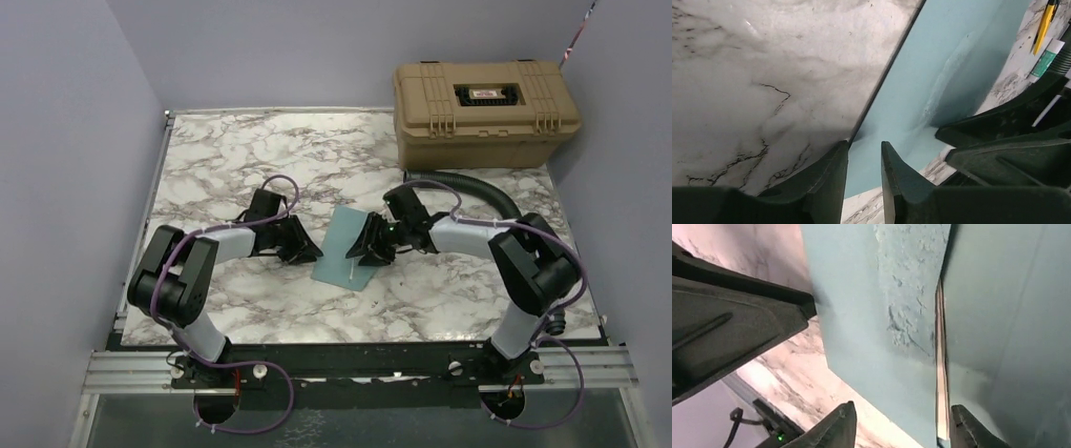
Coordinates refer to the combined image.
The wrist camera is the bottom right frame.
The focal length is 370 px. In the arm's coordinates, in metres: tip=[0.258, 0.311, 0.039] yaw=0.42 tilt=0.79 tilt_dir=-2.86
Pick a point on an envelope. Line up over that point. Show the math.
Envelope: pixel (1065, 305)
Spot straight below the gripper: (942, 380)
Gap right in the picture ≈ 0.041 m
Gap up in the picture ≈ 0.058 m
Picture right, in the arm's axes = (cos(yaw), sin(yaw)) = (cos(0.42), sin(0.42)) = (0.913, 0.408)
Picture up, in the arm's axes = (-sin(yaw), cos(yaw)) = (-0.408, 0.913)
Move = gap right * picture right + gap up * picture up = 0.041 * (0.913, 0.408) + 0.058 * (-0.408, 0.913) = (0.014, 0.070) m
Target = tip + move = (0.258, 0.311) + (0.014, 0.070) = (0.272, 0.381) m
Length of the move = sqrt(0.014^2 + 0.070^2) = 0.071 m
Lined up already (within 0.02 m)? 0.071 >= 0.02, so no
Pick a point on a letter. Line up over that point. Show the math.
Letter: pixel (942, 365)
Spot straight below the gripper: (942, 380)
Gap right in the picture ≈ 0.001 m
Gap up in the picture ≈ 0.009 m
Picture right, in the arm's axes = (cos(yaw), sin(yaw)) = (cos(0.42), sin(0.42)) = (0.913, 0.408)
Picture up, in the arm's axes = (-sin(yaw), cos(yaw)) = (-0.408, 0.913)
Move = gap right * picture right + gap up * picture up = 0.001 * (0.913, 0.408) + 0.009 * (-0.408, 0.913) = (-0.003, 0.009) m
Target = tip + move = (0.258, 0.311) + (-0.003, 0.009) = (0.255, 0.320) m
Length of the move = sqrt((-0.003)^2 + 0.009^2) = 0.009 m
Lined up already (within 0.02 m)? 0.009 < 0.02, so yes
